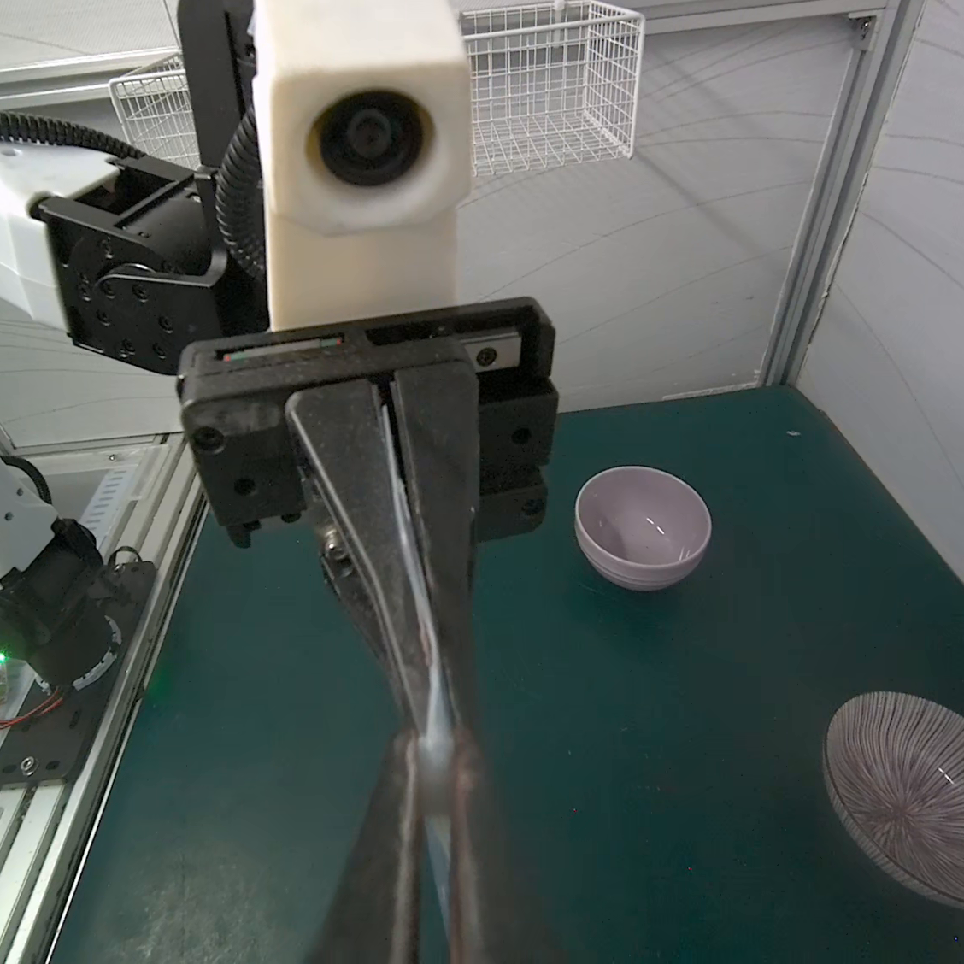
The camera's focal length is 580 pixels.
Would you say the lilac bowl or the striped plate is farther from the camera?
the lilac bowl
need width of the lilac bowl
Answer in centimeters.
12.2 centimeters
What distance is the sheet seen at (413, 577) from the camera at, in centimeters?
10.9 centimeters
